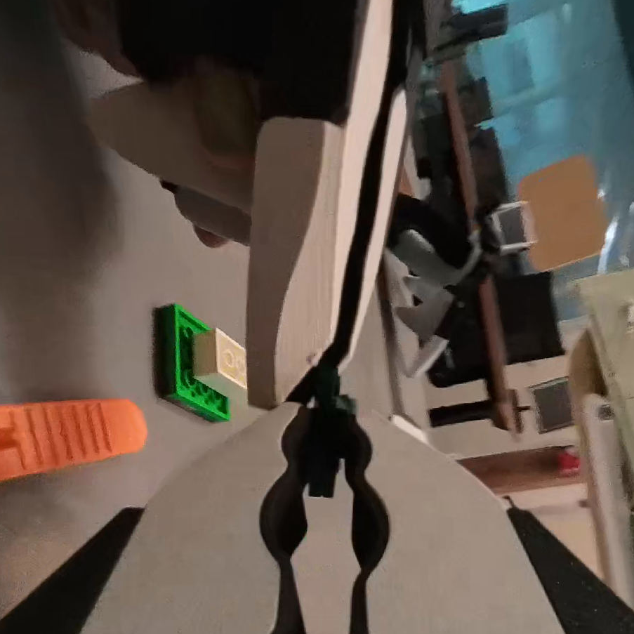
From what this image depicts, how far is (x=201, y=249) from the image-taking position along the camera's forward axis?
23.6 centimetres

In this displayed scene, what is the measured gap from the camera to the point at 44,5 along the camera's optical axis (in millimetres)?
188

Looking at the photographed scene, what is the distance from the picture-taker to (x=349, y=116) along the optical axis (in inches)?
4.31

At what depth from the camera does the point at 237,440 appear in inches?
4.29

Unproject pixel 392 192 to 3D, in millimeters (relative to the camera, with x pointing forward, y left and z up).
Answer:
(176, -22, 32)

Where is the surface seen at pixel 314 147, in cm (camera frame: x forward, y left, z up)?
(10.9, 0.0, 2.7)

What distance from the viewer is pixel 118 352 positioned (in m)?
0.167

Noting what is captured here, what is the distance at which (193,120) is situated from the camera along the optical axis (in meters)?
0.127

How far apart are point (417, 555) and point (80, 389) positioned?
4.14 inches

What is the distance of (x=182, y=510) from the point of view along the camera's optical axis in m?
0.089

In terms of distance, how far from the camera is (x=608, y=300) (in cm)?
46.7

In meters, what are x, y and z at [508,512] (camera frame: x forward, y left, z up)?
(0.088, -0.032, -0.033)

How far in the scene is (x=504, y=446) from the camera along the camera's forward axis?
362.6cm
